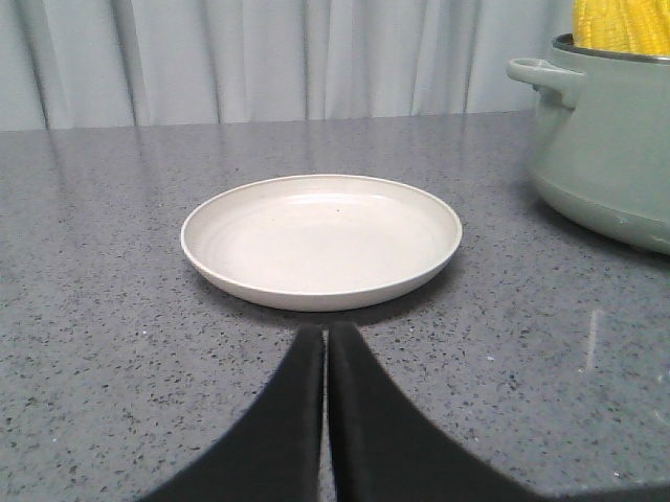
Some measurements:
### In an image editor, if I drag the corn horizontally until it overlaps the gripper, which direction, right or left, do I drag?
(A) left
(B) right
(A) left

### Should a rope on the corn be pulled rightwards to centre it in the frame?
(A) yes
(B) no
(B) no

